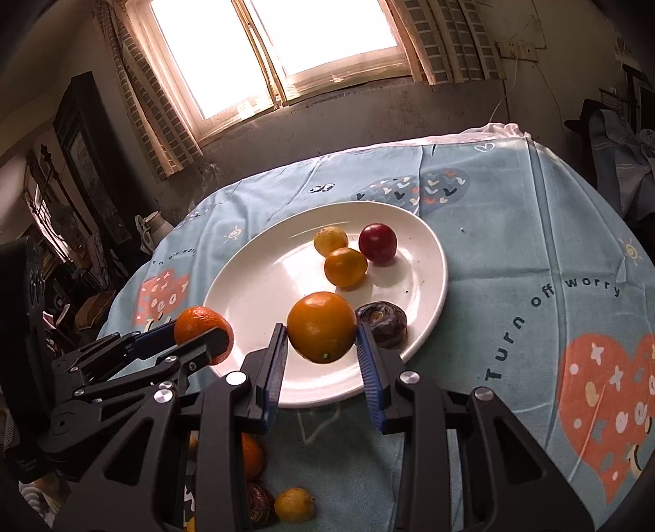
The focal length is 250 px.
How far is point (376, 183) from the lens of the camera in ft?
1.215

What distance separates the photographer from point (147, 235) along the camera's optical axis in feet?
3.018

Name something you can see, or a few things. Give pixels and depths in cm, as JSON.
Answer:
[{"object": "dark wrinkled fruit", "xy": [383, 323], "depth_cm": 17.7}, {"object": "smoother orange", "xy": [321, 326], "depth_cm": 11.2}, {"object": "small orange fruit", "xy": [345, 266], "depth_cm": 23.5}, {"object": "red plum-like fruit", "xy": [378, 244], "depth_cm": 24.0}, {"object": "yellow fruit", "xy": [330, 240], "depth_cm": 26.8}]

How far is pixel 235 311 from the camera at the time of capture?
27.4 cm

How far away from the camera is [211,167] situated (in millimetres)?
1064

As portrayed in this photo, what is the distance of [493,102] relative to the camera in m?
0.662

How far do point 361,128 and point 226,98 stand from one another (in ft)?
2.124

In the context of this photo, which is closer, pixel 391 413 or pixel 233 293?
pixel 391 413

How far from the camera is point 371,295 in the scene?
0.233 m

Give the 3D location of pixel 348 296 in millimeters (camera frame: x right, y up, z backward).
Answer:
(24, -28, -242)

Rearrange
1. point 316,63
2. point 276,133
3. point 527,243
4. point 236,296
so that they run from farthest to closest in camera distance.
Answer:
point 276,133
point 316,63
point 236,296
point 527,243

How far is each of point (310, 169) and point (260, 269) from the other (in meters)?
0.321

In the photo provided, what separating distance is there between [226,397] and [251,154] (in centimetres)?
118.8

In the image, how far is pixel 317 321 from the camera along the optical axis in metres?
0.113

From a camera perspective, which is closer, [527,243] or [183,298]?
[527,243]

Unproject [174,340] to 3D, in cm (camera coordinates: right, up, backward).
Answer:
(-11.4, -5.6, -16.1)

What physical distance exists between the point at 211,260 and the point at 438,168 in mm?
379

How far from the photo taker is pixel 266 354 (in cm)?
9.4
